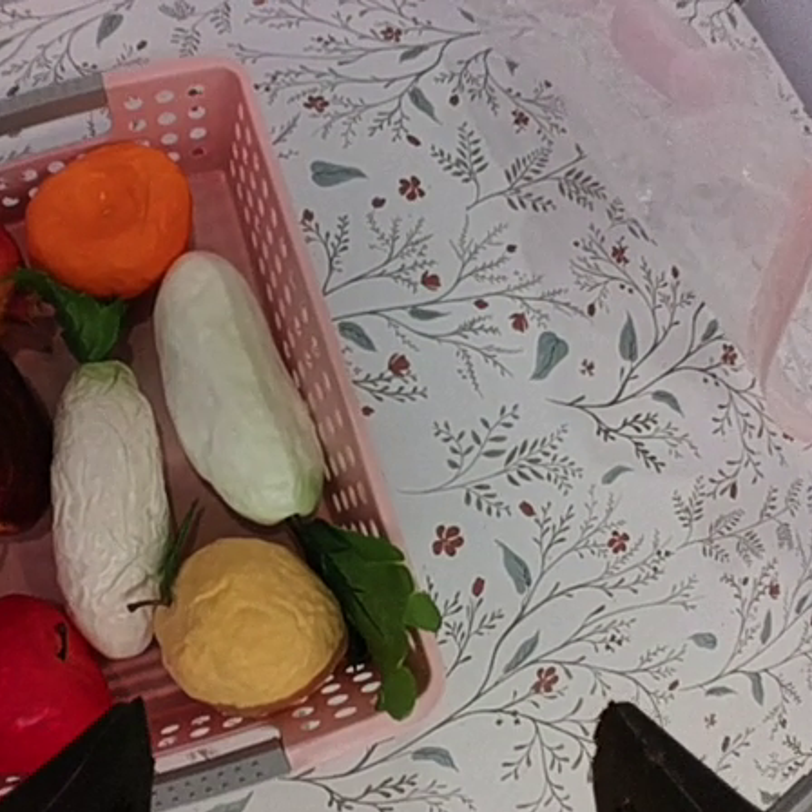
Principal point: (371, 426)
**Question:** Assuming camera axes x right, y down, z forward, what's the position vector of the green leaf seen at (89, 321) with respect to the gripper fingertips, in mm?
**Answer:** (-124, -98, 156)

**Question:** Locate the red apple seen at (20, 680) relative to the gripper fingertips. Express the answer as x, y, z in mm on the camera axes x right, y down, z forward.
**Answer:** (-127, 40, 93)

**Question:** Starting at the gripper's fingertips, how far do you go along each camera axis (x right, y down, z forward) to get to the orange ball? Answer in mm as x, y, z.
**Answer:** (-114, -141, 149)

